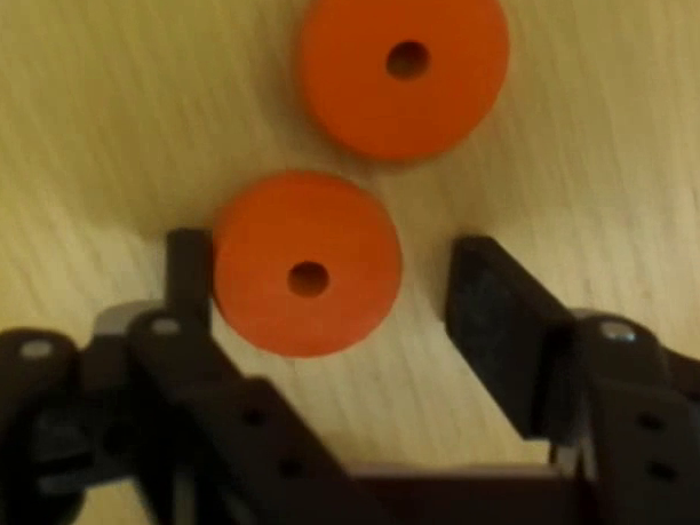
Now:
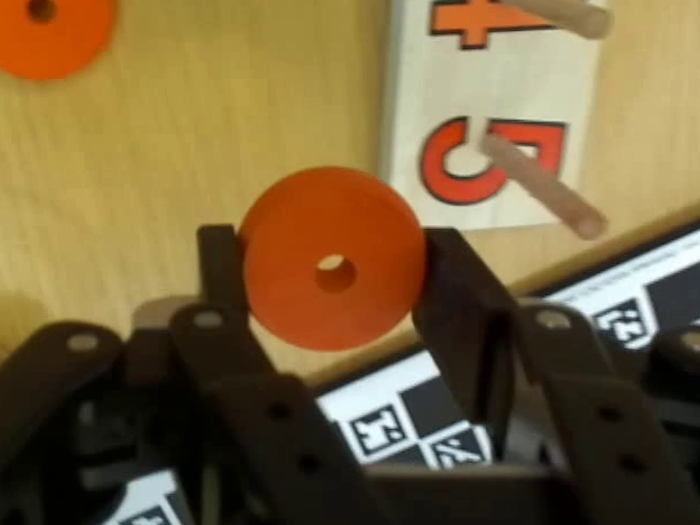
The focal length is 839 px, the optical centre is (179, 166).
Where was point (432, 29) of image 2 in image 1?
out of view
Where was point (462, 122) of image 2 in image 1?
out of view
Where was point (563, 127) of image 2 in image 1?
out of view
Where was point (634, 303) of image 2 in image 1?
out of view
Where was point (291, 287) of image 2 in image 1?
moved
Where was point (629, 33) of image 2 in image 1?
out of view
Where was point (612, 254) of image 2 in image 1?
out of view
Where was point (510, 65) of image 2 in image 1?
out of view
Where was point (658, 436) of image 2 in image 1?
on the gripper
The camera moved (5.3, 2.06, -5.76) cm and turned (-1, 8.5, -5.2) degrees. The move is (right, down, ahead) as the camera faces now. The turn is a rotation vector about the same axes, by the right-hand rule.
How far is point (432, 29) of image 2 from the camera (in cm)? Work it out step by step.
Same point in image 1: out of view, so can't triangulate
Depth by eye: about 21.4 cm
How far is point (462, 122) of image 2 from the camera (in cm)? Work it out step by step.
Same point in image 1: out of view, so can't triangulate
Depth by eye: about 22.4 cm
